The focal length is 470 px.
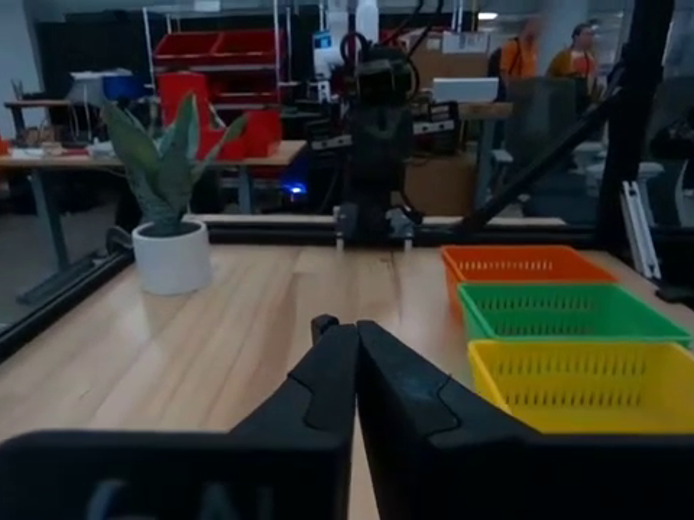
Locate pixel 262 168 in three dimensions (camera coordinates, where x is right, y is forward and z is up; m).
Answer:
(-0.375, 2.044, 0.403)

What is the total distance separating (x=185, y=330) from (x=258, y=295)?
0.110 m

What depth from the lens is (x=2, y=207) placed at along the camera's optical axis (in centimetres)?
367.4

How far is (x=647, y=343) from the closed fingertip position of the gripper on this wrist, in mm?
329

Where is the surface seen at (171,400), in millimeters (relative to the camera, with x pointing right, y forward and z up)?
(-147, 380, -118)

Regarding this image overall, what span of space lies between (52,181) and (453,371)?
2791mm

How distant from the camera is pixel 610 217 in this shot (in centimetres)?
72.3

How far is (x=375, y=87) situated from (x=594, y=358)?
1.249ft

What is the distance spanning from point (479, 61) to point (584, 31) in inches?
53.23

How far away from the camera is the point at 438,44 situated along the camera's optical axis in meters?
2.037

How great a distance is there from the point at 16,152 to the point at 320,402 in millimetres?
2802

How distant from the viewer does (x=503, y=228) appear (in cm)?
82.5

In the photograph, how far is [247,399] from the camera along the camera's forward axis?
38.4 cm

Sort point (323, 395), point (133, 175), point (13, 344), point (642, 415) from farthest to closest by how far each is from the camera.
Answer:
point (133, 175), point (13, 344), point (642, 415), point (323, 395)

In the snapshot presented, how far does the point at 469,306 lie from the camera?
42.3 centimetres

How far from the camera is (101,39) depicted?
357.1cm

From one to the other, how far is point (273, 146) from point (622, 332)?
1786mm

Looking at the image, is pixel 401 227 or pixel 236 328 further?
pixel 401 227

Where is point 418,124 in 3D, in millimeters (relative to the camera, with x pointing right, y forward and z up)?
(86, 575, 164)

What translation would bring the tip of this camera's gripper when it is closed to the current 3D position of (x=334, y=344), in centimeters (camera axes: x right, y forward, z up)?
(-0.6, -1.9, 0.4)

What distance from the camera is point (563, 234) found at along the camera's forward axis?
0.785 meters

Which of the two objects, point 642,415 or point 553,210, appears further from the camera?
point 553,210

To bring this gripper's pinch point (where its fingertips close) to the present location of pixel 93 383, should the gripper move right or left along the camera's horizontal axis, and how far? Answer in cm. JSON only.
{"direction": "left", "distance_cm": 22.9}

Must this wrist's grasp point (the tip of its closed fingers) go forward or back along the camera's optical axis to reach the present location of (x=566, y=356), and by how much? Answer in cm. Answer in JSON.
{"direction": "forward", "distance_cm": 24.7}

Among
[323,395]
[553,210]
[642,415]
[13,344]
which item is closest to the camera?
[323,395]

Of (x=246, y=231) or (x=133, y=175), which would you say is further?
(x=246, y=231)

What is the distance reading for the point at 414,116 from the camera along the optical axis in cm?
56.7
